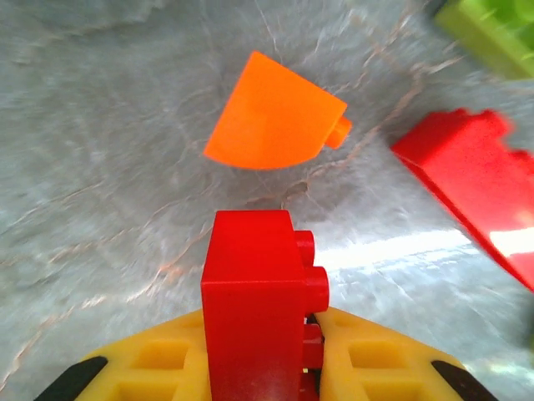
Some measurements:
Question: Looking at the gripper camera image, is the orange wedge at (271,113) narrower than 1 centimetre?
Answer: no

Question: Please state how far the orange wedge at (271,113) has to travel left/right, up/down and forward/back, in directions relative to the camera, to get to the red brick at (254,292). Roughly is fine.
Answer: left 0 centimetres, down 4 centimetres and back 3 centimetres

